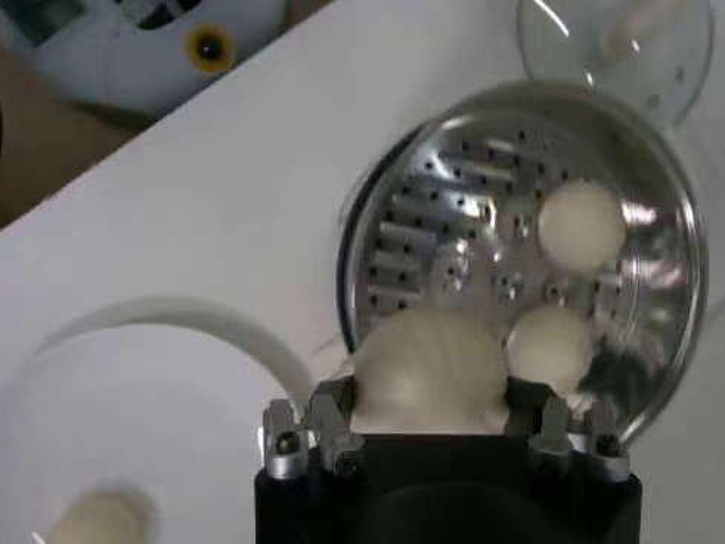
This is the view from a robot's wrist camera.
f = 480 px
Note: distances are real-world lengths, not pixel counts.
How distant is the spot at x=95, y=334 from the spot at x=350, y=151?

It comes to 30.3 centimetres.

Is the spot at x=547, y=312 or is the spot at x=194, y=487 the farther one from the camera?

The spot at x=194, y=487, it's more distant.

how far away is the spot at x=2, y=351 from the camera in this shot

The camera is 47.9 centimetres from the spot at x=2, y=351.

what depth is the spot at x=290, y=104 at

50.8 centimetres.

Distance between the spot at x=194, y=487 and the spot at x=547, y=312 please

The distance is about 40.1 centimetres.

For this image, determine the depth of the spot at x=350, y=151.

Its depth is about 52.3 centimetres.

